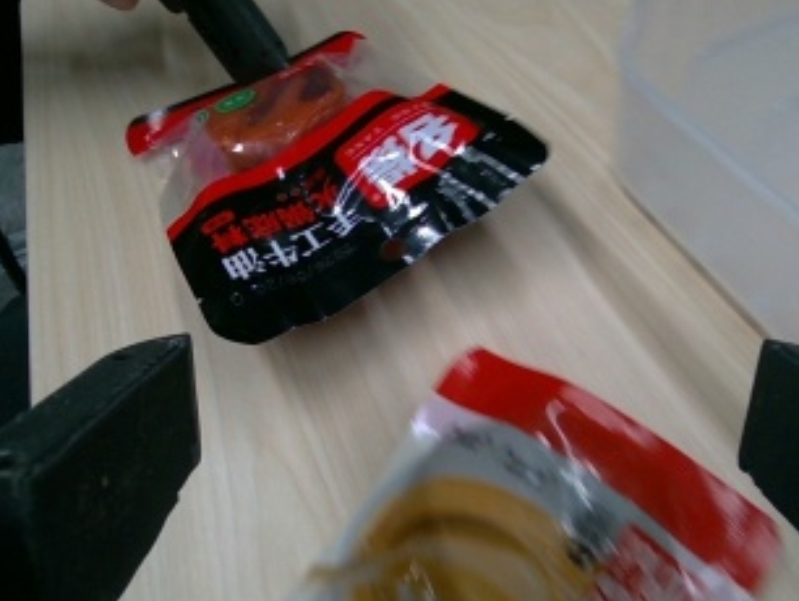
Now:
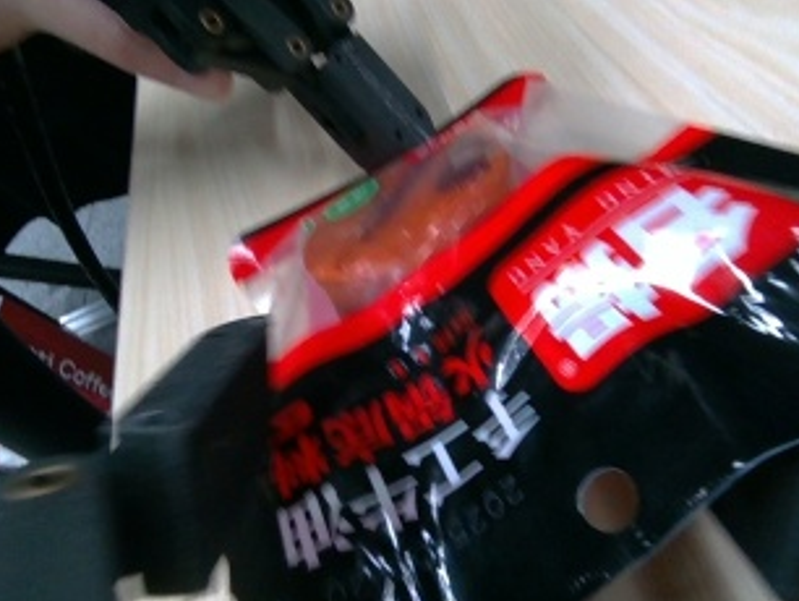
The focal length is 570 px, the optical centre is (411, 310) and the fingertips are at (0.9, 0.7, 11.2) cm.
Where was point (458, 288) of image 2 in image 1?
[317, 156]
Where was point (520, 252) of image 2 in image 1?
[352, 139]
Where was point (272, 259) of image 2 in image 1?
[169, 138]
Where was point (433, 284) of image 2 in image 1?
[303, 153]
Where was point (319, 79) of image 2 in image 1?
[209, 5]
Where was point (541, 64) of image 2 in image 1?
[365, 29]
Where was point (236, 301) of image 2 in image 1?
[135, 176]
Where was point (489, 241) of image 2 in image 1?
[334, 132]
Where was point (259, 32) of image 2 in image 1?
out of view
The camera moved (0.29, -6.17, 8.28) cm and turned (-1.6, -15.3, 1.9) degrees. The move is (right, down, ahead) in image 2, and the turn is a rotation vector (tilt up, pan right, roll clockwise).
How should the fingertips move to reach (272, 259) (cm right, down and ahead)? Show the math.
In image 1: (169, 138)
Lens distortion: small
Corrected for the turn = (169, 138) rotated by (1.6, 15.3, -1.9) degrees = (327, 139)
Parallax in y = 139 − 259 = -120 px
Pixels from centre = 139 − 310 = -171 px
Depth = (focal length × move down − pixels from centre × move ahead) / parallax = (570 × (-6.17) − (-171) × 8.28) / (-120) = (-3516.9 − (-1415.88)) / (-120) = -2101.02 / (-120) = 17.5 cm
Right of the camera = (x − centre x) × depth / focal length = (272 − 411) × 17.5 / 570 = -4.3 cm
Down from the camera = (y − centre y) × depth / focal length = (259 − 310) × 17.5 / 570 = -1.6 cm
Offset = (right, down, depth) − fingertips = (-4.3, -1.6, 17.5) − (0.9, 0.7, 11.2) = (-5.2, -2.3, 6.3) cm
If I closed now, would that point be between the fingertips? no
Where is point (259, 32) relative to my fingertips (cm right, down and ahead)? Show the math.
In image 1: out of view, so can't triangulate
Depth by eye ≈ 14.7 cm
Right of the camera = (x − centre x) × depth / focal length = (259 − 411) × 14.7 / 570 = -3.9 cm
Down from the camera = (y − centre y) × depth / focal length = (32 − 310) × 14.7 / 570 = -7.2 cm
Offset = (right, down, depth) − fingertips = (-3.9, -7.2, 14.7) − (0.9, 0.7, 11.2) = (-4.8, -7.9, 3.5) cm
If I closed now, would that point be between the fingertips? no
